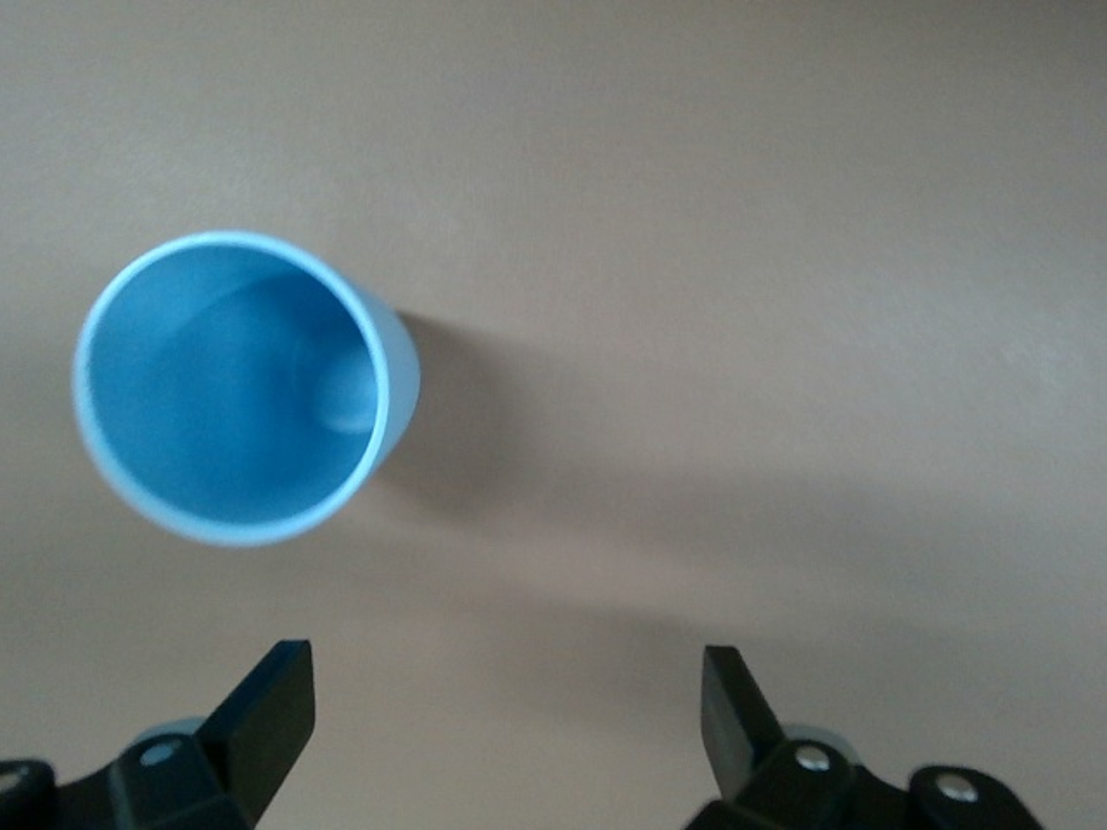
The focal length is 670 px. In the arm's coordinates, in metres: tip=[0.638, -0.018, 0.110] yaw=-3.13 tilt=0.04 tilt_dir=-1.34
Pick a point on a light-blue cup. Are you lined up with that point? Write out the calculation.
Light-blue cup: at (248, 384)
Where the gripper would land: (531, 540)
Error right in the picture ≈ -0.099 m
Error up in the picture ≈ 0.066 m
Picture right, in the arm's axes = (cos(yaw), sin(yaw)) = (cos(-3.13), sin(-3.13)) = (-1.000, -0.012)
Picture up, in the arm's axes = (-sin(yaw), cos(yaw)) = (0.012, -1.000)
Move = error right × picture right + error up × picture up = -0.099 × (-1.000, -0.012) + 0.066 × (0.012, -1.000) = (0.100, -0.065) m
New position = tip + move = (0.638, -0.018) + (0.100, -0.065) = (0.738, -0.083) m
Distance to move = √(0.100² + (-0.065)²) = 0.119 m
Lined up (within 0.02 m)? 0.119 ≥ 0.02, so no
